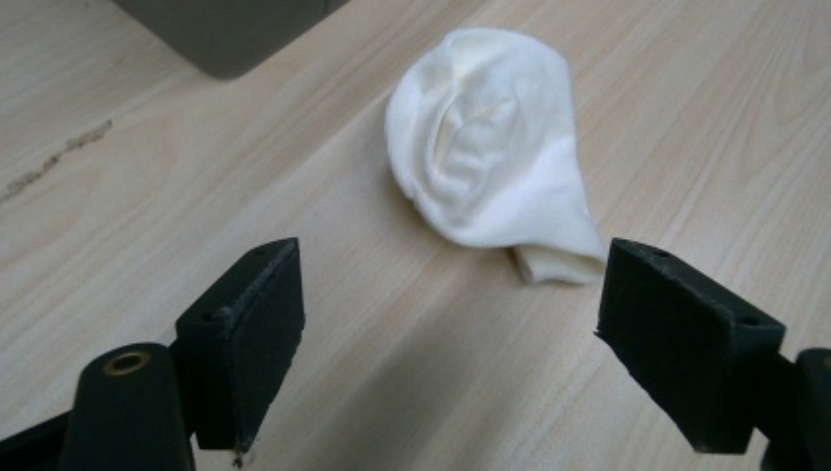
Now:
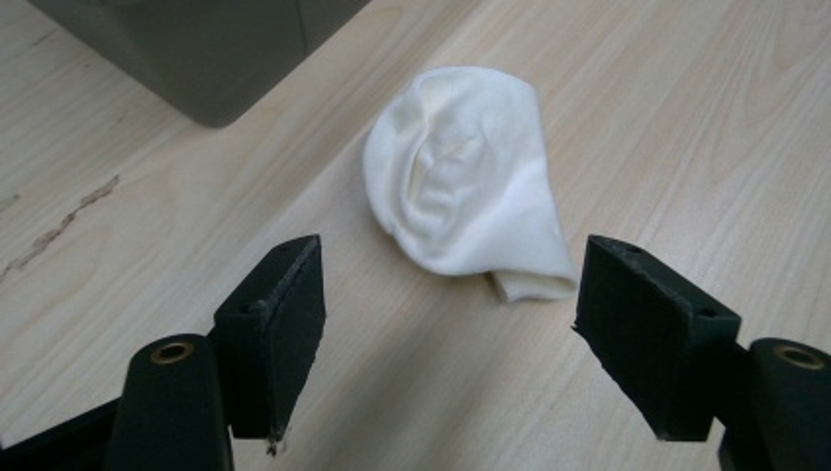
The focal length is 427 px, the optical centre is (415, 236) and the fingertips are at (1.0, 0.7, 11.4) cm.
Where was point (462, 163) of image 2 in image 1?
[494, 126]
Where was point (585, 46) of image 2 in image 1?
[615, 31]
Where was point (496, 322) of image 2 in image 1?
[518, 305]
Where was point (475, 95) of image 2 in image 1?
[510, 57]
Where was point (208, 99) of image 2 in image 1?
[219, 43]
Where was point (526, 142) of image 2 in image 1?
[557, 116]
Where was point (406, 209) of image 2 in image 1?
[430, 172]
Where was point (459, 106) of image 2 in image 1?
[493, 68]
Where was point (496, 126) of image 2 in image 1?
[529, 94]
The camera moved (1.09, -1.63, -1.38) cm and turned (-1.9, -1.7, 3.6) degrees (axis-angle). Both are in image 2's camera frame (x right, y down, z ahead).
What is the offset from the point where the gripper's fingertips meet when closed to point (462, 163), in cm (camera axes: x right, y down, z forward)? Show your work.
In image 1: (494, 126)
Lens distortion: small
Without the rotation = (494, 126) rotated by (1.9, 1.7, -3.6) degrees = (500, 105)
Shift in y = 105 - 163 = -58 px
Pixels from centre = 105 - 236 = -131 px
Depth = (focal length * move down - pixels from centre * move ahead) / shift = (427 * (-1.63) - (-131) * (-1.38)) / (-58) = (-696.01 - 180.78) / (-58) = -876.79 / (-58) = 15.1 cm
Right of the camera = (x - centre x) * depth / focal length = (462 - 415) * 15.1 / 427 = 1.7 cm
Down from the camera = (y - centre y) * depth / focal length = (163 - 236) * 15.1 / 427 = -2.6 cm
From the fingertips = (right, down, depth) - fingertips = (1.7, -2.6, 15.1) - (1.0, 0.7, 11.4) = (0.7, -3.3, 3.7) cm
Is that point where the fingertips would close? no
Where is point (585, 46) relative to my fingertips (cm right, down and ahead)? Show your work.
In image 1: (615, 31)
Lens distortion: small
Without the rotation = (615, 31) rotated by (1.9, 1.7, -3.6) degrees = (620, -3)
Shift in y = -3 - 46 = -49 px
Pixels from centre = -3 - 236 = -239 px
Depth = (focal length * move down - pixels from centre * move ahead) / shift = (427 * (-1.63) - (-239) * (-1.38)) / (-49) = (-696.01 - 329.82) / (-49) = -1025.83 / (-49) = 20.9 cm
Right of the camera = (x - centre x) * depth / focal length = (585 - 415) * 20.9 / 427 = 8.3 cm
Down from the camera = (y - centre y) * depth / focal length = (46 - 236) * 20.9 / 427 = -9.3 cm
From the fingertips = (right, down, depth) - fingertips = (8.3, -9.3, 20.9) - (1.0, 0.7, 11.4) = (7.3, -10.0, 9.5) cm
Is that point where the fingertips would close? no
